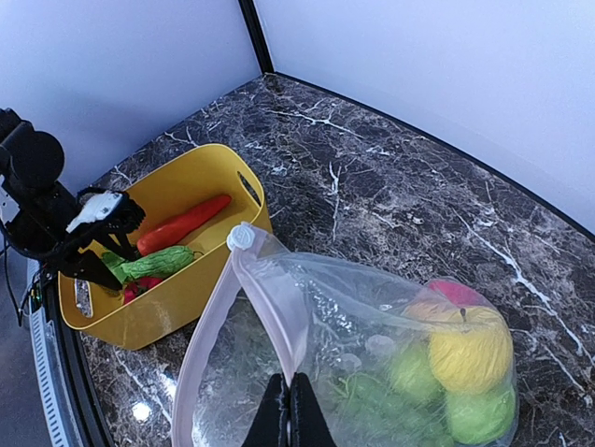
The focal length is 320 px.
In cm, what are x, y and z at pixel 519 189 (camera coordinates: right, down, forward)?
(36.3, -5.5, 43.4)

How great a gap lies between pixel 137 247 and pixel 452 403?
19.15 inches

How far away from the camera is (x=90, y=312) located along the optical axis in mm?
376

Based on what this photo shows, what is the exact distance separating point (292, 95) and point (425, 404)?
0.702 meters

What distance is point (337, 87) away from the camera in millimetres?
725

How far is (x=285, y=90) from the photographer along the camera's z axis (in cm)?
77.4

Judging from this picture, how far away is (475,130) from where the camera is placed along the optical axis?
0.480 m

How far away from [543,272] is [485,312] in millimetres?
190

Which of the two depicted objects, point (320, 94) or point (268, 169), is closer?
point (268, 169)

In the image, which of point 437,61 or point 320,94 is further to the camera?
point 320,94

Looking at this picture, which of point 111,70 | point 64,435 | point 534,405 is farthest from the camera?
point 111,70

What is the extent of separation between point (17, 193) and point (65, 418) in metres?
0.349

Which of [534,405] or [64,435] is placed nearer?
[534,405]

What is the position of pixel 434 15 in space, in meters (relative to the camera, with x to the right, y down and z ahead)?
(0.219, -0.328, 0.401)

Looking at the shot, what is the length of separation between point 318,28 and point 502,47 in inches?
16.73

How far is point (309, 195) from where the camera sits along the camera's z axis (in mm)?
517

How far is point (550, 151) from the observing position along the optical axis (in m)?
0.372

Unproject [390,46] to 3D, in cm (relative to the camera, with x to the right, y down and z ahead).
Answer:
(17.5, -32.8, 51.6)

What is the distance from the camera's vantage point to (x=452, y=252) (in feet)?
1.308

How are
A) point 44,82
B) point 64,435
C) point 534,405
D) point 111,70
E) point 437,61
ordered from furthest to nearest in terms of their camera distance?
1. point 111,70
2. point 44,82
3. point 437,61
4. point 64,435
5. point 534,405

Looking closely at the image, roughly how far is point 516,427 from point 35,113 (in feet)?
3.431

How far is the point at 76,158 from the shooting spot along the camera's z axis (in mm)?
690

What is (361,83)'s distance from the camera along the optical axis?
64.7 cm
